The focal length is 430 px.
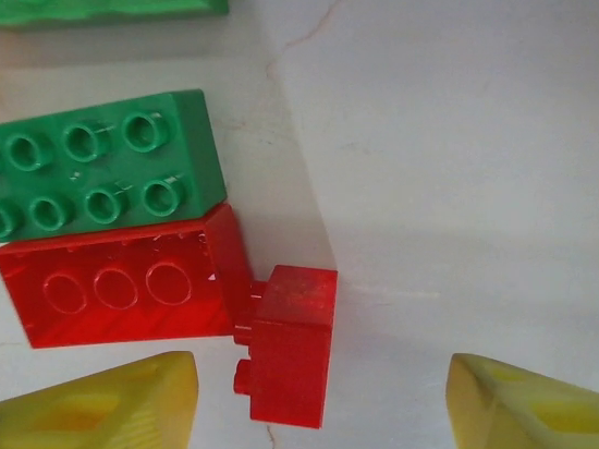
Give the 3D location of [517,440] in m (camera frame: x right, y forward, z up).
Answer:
(0.033, 0.063, -0.033)

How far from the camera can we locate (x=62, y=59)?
121 mm

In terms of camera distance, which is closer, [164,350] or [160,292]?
[160,292]

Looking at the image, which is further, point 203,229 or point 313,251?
point 313,251

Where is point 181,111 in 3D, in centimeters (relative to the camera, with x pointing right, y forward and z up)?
(-2.8, 10.3, 2.7)

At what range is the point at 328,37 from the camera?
0.352 ft

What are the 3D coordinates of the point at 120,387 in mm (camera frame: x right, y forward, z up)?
(-31, 75, -28)

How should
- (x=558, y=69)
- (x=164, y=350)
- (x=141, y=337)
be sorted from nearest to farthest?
(x=558, y=69) → (x=141, y=337) → (x=164, y=350)

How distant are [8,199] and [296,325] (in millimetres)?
82

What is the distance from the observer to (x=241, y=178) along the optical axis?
124 millimetres

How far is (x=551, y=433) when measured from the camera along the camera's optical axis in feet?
0.20

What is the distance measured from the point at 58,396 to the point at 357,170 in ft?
0.28

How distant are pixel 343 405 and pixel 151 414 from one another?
0.287ft

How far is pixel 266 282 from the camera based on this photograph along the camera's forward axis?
5.15 inches

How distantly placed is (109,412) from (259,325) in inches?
1.53

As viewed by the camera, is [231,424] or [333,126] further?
[231,424]

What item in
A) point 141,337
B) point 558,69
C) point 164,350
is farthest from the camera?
point 164,350

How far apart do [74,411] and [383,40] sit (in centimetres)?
10.2

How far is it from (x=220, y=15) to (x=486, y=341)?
11.9cm

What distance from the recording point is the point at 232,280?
11.9 centimetres

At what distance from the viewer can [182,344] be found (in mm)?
147

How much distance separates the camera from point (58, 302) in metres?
0.12

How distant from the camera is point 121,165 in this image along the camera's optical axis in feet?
0.35
